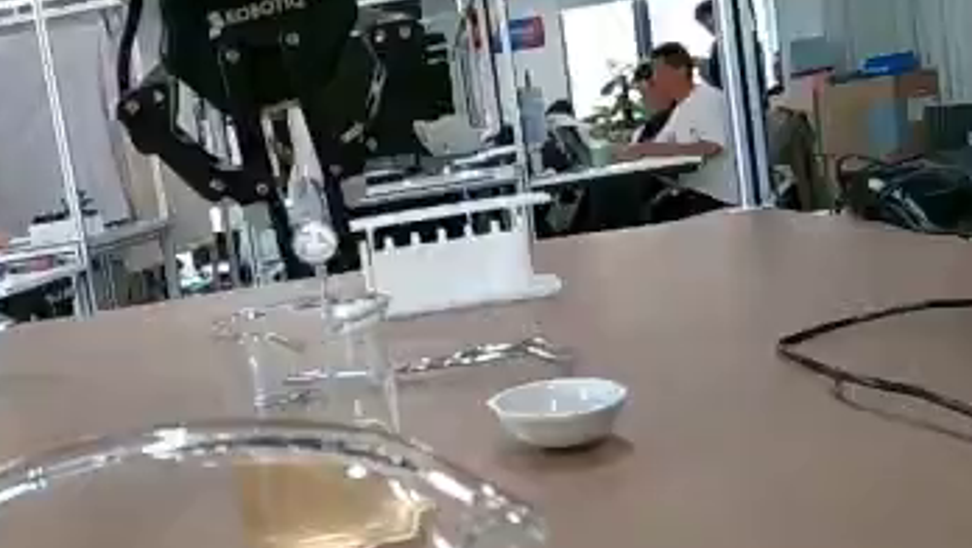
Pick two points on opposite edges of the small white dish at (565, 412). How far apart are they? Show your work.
True span ≈ 6.0 cm
Edge pixels: (492, 413), (618, 413)
Span in the image = 618 − 492 = 126 px
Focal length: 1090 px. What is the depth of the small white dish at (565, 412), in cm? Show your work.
Depth = focal length × true span ÷ span in the image = 1090 × 6.0 ÷ 126 = 51.9 cm
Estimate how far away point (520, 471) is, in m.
0.517
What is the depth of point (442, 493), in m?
0.117
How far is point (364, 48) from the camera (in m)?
0.393
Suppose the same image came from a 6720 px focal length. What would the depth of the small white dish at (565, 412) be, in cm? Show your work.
Depth = focal length × true span ÷ span in the image = 6720 × 6.0 ÷ 126 = 320.0 cm
